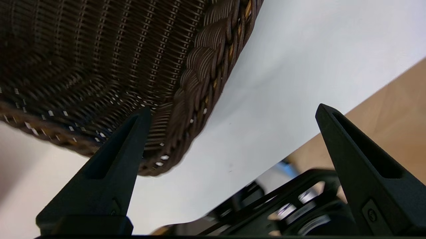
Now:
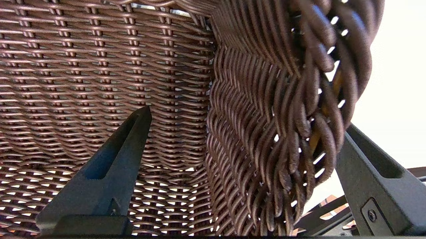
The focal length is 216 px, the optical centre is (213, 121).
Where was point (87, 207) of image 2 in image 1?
on the gripper
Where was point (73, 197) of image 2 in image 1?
on the gripper
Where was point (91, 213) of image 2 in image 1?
on the gripper
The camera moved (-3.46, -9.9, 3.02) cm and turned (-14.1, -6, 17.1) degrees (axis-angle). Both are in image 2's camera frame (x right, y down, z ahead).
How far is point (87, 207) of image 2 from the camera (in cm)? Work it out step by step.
In image 1: it moves with the camera, so can't triangulate
Depth ≈ 6.6 cm
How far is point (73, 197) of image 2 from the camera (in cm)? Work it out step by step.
In image 1: it moves with the camera, so can't triangulate
Depth ≈ 6.9 cm
